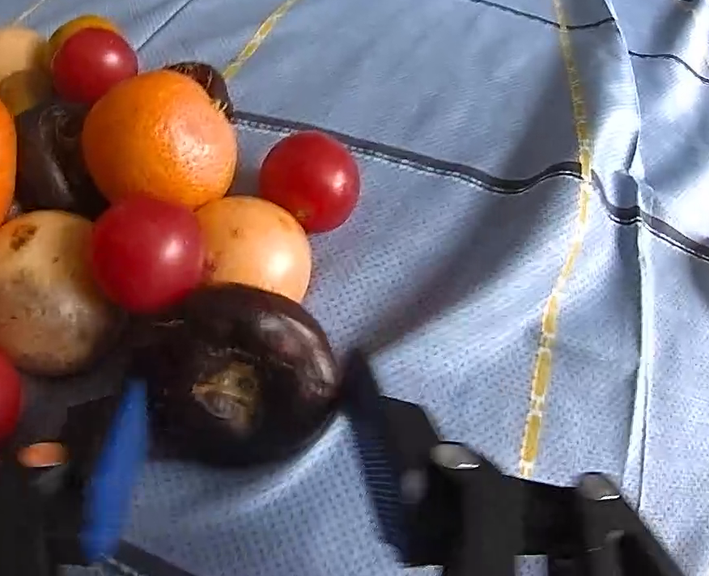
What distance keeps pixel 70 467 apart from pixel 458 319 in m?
0.100

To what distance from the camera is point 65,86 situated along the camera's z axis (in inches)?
5.59

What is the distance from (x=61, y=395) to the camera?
110 millimetres

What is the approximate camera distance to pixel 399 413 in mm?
94

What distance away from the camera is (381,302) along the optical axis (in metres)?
0.147

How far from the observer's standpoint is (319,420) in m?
0.110

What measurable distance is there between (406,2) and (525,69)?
0.081 meters

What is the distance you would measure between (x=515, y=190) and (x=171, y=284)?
0.422 feet

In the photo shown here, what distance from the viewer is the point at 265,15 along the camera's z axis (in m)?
0.227

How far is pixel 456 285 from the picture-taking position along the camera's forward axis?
144 mm

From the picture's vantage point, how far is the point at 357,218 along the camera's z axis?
0.164 m

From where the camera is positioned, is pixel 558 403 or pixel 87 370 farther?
pixel 558 403

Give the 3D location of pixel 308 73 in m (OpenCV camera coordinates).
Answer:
(-0.018, -0.094, 0.205)

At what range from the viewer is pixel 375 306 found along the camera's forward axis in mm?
146

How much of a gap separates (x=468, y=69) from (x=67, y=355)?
212 mm

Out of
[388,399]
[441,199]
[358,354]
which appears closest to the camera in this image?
[388,399]

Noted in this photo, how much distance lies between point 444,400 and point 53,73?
16.9cm

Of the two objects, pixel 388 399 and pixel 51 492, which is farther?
pixel 388 399

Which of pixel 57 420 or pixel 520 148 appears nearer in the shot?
pixel 57 420

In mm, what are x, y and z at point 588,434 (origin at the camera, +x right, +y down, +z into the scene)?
(71, 44, 133)

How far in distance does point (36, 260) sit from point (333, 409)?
0.078 metres

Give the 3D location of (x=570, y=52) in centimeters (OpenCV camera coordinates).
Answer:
(13.1, -12.8, 24.5)

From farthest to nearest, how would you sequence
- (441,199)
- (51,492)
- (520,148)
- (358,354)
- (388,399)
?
(520,148) → (441,199) → (358,354) → (388,399) → (51,492)
